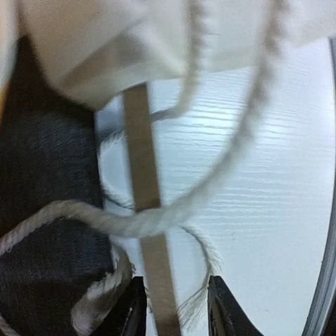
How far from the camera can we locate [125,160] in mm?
164

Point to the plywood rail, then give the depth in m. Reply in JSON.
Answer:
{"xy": [142, 161], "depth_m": 0.086}

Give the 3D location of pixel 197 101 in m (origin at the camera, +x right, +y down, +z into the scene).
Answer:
(0.022, -0.049, 0.170)

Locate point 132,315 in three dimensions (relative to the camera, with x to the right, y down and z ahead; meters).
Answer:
(-0.013, 0.052, 0.073)

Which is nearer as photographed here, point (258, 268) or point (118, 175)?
point (118, 175)

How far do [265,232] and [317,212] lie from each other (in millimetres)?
62

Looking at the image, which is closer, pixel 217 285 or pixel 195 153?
pixel 217 285

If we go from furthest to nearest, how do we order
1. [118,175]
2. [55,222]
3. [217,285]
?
[118,175]
[55,222]
[217,285]

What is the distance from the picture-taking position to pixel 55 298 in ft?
0.448

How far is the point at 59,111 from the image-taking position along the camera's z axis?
13.2 centimetres

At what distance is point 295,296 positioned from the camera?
19.6 centimetres

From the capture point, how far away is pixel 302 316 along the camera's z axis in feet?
0.659

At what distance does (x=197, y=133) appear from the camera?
0.171m

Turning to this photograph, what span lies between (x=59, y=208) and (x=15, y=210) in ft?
0.107

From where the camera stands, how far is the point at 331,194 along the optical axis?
19.6 cm

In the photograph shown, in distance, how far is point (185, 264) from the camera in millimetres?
175

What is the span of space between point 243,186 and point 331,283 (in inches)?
6.55

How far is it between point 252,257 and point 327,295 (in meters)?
0.125
